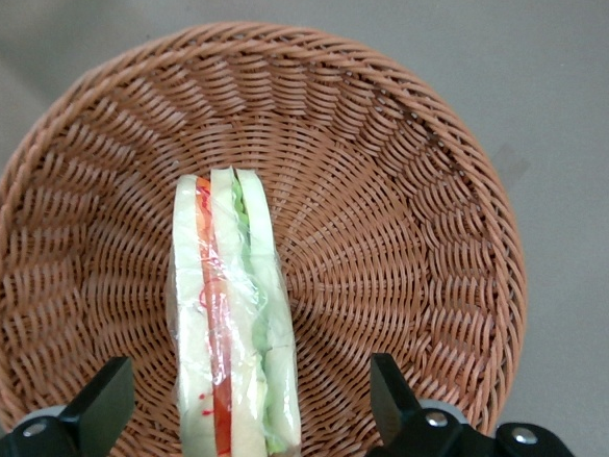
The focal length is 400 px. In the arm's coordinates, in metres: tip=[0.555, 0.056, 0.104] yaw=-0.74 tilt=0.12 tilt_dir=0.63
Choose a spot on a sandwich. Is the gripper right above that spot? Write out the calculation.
Sandwich: at (229, 322)
Where the gripper would land: (249, 340)
Gap right in the image ≈ -0.008 m
Gap up in the image ≈ 0.006 m
Image right, in the arm's axes = (cos(yaw), sin(yaw)) = (cos(-0.74), sin(-0.74)) = (0.738, -0.674)
Image up, in the arm's axes = (-sin(yaw), cos(yaw)) = (0.674, 0.738)
Move = gap right * image right + gap up * image up = -0.008 * (0.738, -0.674) + 0.006 * (0.674, 0.738) = (-0.002, 0.010) m
Goal = tip + move = (0.555, 0.056) + (-0.002, 0.010) = (0.553, 0.066) m
Distance to move = sqrt((-0.002)^2 + 0.010^2) = 0.010 m
Lined up (within 0.02 m)? 0.010 < 0.02, so yes
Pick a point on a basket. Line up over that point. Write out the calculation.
Basket: at (401, 218)
Where the gripper would land: (249, 340)
Gap right in the image ≈ 0.095 m
Gap up in the image ≈ 0.043 m
Image right, in the arm's axes = (cos(yaw), sin(yaw)) = (cos(-0.74), sin(-0.74)) = (0.738, -0.674)
Image up, in the arm's axes = (-sin(yaw), cos(yaw)) = (0.674, 0.738)
Move = gap right * image right + gap up * image up = 0.095 * (0.738, -0.674) + 0.043 * (0.674, 0.738) = (0.099, -0.032) m
Goal = tip + move = (0.555, 0.056) + (0.099, -0.032) = (0.654, 0.024) m
Distance to move = sqrt(0.099^2 + (-0.032)^2) = 0.104 m
Already lined up (within 0.02 m)? 0.104 >= 0.02, so no
